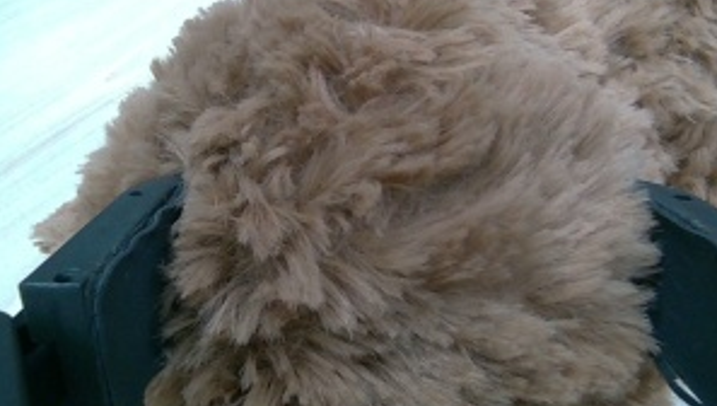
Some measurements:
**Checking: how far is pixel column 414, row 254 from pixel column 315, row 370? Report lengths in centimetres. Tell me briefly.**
Around 2.0 cm.

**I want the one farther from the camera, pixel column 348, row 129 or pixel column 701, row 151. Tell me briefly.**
Pixel column 701, row 151 is more distant.

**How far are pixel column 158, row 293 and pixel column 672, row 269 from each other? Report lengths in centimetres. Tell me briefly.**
Just about 7.5 cm.

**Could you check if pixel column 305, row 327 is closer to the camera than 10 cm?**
Yes

